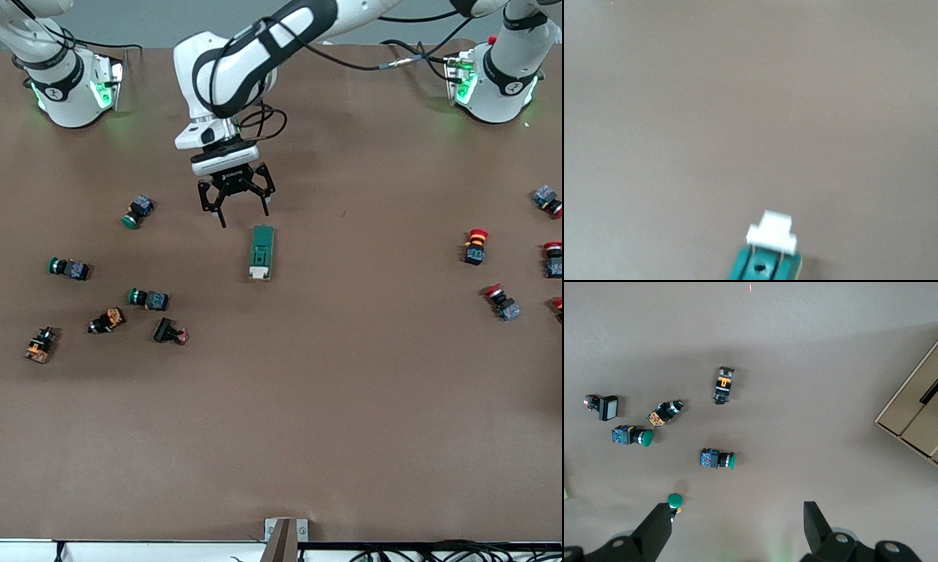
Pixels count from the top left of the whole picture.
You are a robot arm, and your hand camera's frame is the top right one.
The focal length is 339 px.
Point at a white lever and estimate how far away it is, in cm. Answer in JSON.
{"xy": [772, 233], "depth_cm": 25.9}
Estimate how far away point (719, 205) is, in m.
0.336
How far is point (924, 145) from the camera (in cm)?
35.4
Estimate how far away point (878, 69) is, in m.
0.428
